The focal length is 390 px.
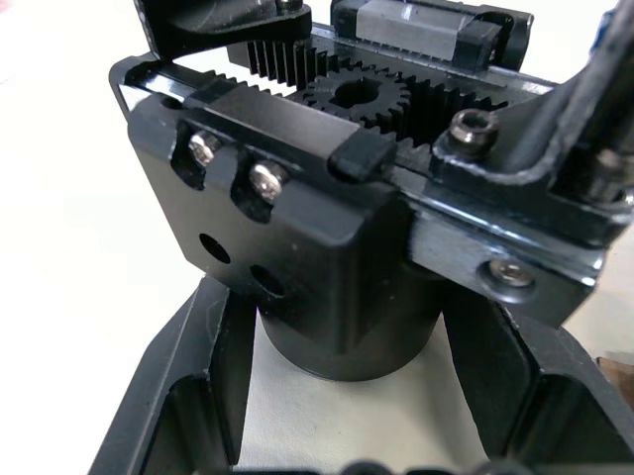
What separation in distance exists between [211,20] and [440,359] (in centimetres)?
8.4

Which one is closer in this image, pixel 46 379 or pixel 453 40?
pixel 453 40

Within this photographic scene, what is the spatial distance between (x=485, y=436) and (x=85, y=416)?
0.082 meters

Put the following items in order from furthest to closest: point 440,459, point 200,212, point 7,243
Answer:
point 7,243, point 440,459, point 200,212

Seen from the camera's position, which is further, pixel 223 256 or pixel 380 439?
pixel 380 439

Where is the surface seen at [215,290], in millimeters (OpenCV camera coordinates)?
(-18, 10, 69)

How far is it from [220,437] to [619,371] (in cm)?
8.4

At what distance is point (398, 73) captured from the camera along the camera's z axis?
63mm

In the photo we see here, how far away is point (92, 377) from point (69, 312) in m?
0.021

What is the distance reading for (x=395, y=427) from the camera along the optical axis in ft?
0.270

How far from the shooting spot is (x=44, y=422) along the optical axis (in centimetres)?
8.5

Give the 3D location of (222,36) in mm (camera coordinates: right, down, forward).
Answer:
(-15, -32, 62)

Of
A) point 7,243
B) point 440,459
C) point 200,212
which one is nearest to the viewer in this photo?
point 200,212

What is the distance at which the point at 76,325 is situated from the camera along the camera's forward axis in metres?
0.098

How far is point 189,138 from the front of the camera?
52mm

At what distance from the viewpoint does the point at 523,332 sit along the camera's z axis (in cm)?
6.0

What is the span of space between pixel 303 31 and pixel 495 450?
81 millimetres

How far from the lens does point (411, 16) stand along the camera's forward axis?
6.5 centimetres

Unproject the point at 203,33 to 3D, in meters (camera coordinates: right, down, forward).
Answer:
(-0.018, -0.032, 0.061)

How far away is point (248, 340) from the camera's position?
75 millimetres

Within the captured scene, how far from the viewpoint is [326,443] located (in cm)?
8.1

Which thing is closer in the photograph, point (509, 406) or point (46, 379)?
point (509, 406)

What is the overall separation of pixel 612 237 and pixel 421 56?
0.139 ft
